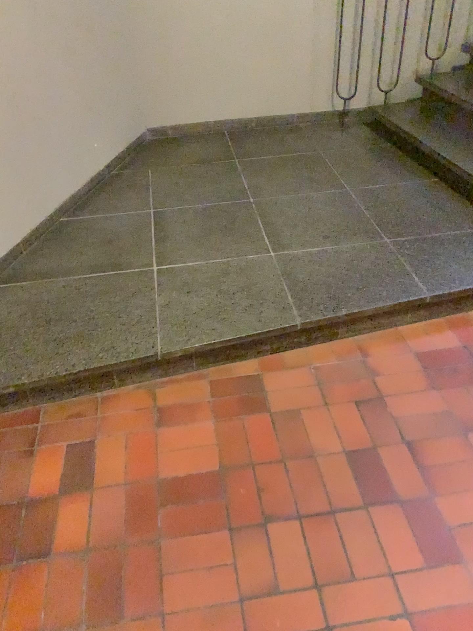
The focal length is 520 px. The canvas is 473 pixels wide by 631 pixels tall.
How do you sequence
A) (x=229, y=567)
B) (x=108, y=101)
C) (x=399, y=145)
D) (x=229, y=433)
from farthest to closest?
(x=399, y=145), (x=108, y=101), (x=229, y=433), (x=229, y=567)

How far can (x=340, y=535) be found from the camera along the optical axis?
149cm

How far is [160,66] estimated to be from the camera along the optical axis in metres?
3.46

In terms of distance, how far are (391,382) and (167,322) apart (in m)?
0.88

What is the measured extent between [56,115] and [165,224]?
0.76 m

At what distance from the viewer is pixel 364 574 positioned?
1.40 meters

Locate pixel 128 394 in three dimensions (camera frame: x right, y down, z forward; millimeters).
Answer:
(-404, 322, 1968)

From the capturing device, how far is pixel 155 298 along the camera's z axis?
86.1 inches

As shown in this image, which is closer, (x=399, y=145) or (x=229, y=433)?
(x=229, y=433)

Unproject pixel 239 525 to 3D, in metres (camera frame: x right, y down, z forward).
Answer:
(0.01, 0.63, 1.53)

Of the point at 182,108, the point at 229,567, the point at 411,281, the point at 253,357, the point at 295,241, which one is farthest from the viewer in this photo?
the point at 182,108

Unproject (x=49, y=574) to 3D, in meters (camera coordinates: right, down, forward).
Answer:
(-0.51, 0.73, 1.44)

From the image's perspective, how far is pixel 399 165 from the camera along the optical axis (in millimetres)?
3197

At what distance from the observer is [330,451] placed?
5.66 feet

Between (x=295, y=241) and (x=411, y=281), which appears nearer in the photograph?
(x=411, y=281)

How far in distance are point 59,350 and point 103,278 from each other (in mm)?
475

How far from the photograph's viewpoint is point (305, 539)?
58.3 inches

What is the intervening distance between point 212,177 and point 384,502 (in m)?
2.18

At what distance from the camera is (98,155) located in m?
3.12

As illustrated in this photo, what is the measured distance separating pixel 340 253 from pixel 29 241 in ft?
4.94

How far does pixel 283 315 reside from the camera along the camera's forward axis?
2.05 m

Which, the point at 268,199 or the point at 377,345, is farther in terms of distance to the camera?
the point at 268,199

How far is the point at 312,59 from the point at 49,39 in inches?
72.4
